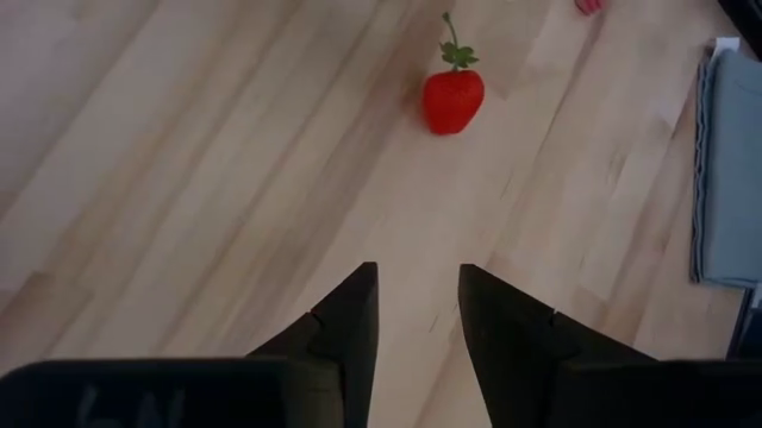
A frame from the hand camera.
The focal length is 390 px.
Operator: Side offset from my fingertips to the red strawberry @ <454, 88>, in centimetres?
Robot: right by 3.4 centimetres
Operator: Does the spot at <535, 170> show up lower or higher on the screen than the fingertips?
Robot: higher
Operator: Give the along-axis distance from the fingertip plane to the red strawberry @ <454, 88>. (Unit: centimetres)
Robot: approx. 16.0 centimetres
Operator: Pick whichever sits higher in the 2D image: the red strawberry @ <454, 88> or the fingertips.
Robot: the red strawberry @ <454, 88>
